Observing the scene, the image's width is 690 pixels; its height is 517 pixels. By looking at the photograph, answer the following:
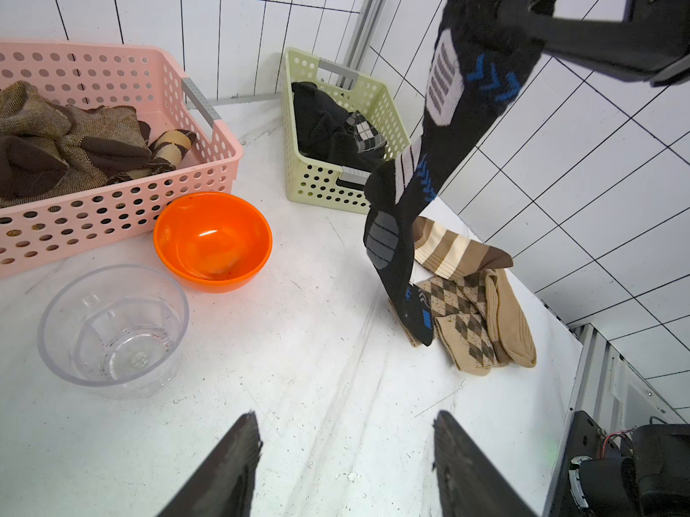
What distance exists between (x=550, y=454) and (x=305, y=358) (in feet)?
1.130

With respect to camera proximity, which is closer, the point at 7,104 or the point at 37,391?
the point at 37,391

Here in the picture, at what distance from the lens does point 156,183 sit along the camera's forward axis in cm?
27.8

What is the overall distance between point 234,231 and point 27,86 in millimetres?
229

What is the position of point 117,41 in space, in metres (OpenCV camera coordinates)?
(-0.297, -0.266, 0.370)

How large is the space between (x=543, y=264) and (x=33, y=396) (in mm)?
740

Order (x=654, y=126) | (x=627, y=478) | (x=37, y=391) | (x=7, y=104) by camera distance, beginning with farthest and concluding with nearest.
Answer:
(x=654, y=126) > (x=627, y=478) > (x=7, y=104) > (x=37, y=391)

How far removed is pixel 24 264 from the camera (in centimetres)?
25.0

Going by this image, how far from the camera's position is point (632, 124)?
1.433 ft

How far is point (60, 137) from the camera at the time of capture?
26.6cm

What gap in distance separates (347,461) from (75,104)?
50.4 cm

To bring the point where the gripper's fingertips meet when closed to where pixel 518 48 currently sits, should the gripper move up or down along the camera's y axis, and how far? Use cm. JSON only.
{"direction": "up", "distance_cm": 15.4}

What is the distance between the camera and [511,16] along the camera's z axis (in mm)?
153

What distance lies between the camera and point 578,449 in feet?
1.293

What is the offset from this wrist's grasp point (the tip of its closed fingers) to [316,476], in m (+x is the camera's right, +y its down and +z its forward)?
(-0.024, 0.138, 0.172)

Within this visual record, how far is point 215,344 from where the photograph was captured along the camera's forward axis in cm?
28.9

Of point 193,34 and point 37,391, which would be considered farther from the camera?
point 193,34

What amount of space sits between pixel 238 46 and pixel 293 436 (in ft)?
1.817

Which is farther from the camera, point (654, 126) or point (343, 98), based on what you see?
point (343, 98)

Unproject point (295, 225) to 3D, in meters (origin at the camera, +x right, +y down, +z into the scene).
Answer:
(-0.070, -0.044, 0.411)

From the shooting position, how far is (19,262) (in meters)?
0.246

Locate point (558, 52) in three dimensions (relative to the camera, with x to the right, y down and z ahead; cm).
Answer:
(10.9, -9.9, 15.2)

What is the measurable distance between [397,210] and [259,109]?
15.11 inches

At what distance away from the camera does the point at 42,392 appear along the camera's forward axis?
22.0 centimetres

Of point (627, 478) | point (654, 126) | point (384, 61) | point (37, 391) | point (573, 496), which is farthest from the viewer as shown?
point (384, 61)

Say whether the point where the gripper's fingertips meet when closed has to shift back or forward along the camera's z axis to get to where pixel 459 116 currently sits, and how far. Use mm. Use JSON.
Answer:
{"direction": "forward", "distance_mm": 101}

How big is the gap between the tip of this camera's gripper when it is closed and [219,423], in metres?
0.215
